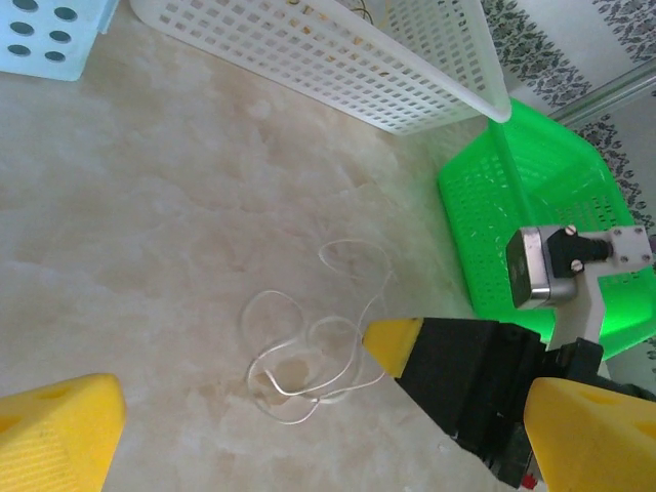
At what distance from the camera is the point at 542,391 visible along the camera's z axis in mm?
88

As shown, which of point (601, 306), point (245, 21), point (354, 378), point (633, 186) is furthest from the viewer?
point (633, 186)

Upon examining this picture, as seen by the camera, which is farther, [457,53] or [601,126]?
[601,126]

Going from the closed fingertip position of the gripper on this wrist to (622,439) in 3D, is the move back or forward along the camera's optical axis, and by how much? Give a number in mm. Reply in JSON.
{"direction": "back", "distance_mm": 28}

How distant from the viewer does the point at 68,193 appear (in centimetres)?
20.8

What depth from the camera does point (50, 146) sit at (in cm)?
21.0

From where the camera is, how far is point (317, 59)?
0.959 feet

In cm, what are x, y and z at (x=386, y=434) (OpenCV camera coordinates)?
(4.8, 13.4, 29.1)

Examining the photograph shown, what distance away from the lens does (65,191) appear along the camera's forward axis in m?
0.208

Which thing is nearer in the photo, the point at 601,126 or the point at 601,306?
the point at 601,306

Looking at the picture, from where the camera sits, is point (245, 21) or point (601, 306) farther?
point (245, 21)

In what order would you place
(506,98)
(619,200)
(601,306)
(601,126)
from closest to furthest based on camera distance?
(601,306), (506,98), (619,200), (601,126)

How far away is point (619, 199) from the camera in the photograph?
586 mm

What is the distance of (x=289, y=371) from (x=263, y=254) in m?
0.079

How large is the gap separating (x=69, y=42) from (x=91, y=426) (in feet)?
0.638

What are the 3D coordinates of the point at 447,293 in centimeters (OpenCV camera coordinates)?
(12.5, 4.4, 39.8)

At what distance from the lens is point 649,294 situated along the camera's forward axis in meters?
0.547

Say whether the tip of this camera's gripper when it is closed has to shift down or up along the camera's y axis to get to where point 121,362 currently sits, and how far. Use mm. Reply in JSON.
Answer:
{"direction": "down", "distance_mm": 22}

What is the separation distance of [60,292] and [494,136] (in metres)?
0.353

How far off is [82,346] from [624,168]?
83.9cm

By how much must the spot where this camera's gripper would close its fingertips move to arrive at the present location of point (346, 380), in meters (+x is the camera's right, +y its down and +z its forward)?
(0.017, 0.059, 0.191)

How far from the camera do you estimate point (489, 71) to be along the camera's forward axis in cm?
38.4

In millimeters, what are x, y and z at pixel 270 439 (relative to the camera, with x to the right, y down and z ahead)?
(-30, 111, 235)

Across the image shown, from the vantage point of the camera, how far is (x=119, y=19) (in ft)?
0.856

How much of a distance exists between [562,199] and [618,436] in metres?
0.659

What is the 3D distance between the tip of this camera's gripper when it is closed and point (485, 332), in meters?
0.127

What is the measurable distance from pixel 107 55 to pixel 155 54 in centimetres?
3.3
